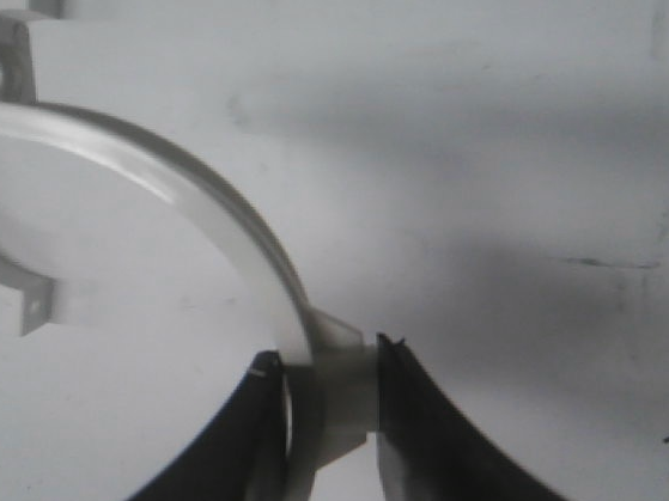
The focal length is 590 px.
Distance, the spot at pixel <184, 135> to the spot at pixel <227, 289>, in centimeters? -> Just about 6.7 centimeters.
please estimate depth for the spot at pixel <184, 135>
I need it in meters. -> It's 0.242 meters away.
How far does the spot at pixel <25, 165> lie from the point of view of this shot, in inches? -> The depth is 9.8 inches.
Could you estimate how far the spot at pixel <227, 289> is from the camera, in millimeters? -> That's 252 millimeters.
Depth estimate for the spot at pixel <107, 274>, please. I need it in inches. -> That's 10.1 inches.
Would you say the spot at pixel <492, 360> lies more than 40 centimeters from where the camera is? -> Nope
